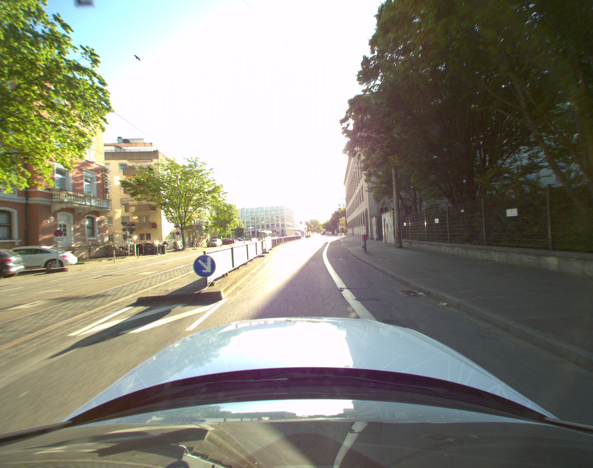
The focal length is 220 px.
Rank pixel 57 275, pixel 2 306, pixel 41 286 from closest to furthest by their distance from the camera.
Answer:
pixel 2 306, pixel 41 286, pixel 57 275

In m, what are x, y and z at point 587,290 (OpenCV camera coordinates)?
(5.50, 1.09, 4.26)

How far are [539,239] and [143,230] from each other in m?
42.5

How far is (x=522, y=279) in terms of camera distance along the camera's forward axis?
5331mm

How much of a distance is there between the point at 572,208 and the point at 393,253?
6557 millimetres

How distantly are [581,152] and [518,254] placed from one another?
325cm

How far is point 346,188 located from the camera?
7749 cm

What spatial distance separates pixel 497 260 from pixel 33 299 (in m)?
14.4

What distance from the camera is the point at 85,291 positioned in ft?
22.1

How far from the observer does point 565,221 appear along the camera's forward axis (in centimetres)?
629

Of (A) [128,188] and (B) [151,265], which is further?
(A) [128,188]

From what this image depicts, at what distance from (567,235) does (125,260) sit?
24.7 metres

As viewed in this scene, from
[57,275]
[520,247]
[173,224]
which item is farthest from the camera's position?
[173,224]

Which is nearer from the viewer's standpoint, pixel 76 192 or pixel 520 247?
pixel 520 247

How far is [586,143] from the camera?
530 cm

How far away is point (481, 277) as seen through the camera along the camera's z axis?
232 inches

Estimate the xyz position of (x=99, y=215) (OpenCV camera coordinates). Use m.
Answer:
(-20.27, -1.72, 22.35)

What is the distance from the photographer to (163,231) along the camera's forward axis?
3534cm

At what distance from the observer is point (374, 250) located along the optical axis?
49.4 feet

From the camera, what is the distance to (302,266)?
10.4 metres

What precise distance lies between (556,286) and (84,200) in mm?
29281

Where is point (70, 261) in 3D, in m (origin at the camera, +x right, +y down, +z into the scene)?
(-14.39, 1.75, 13.85)

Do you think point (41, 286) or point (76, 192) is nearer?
point (41, 286)
